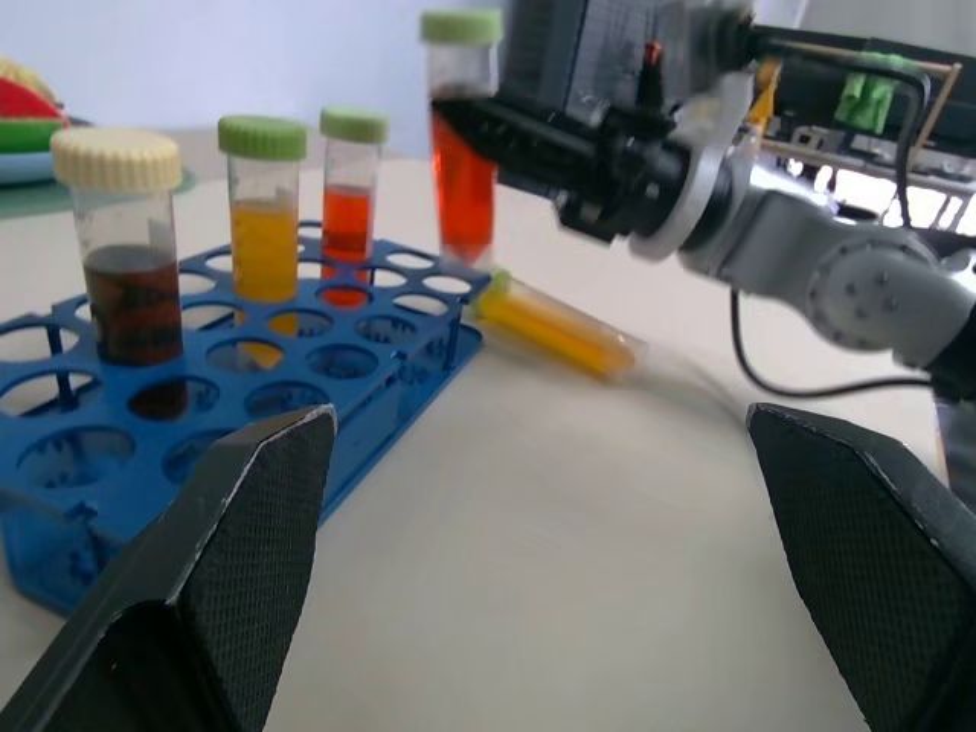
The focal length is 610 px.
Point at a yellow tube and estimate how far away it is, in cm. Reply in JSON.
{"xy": [558, 324], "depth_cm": 36.6}
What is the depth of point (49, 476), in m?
0.176
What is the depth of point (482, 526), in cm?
23.7
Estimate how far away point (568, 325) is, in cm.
36.4
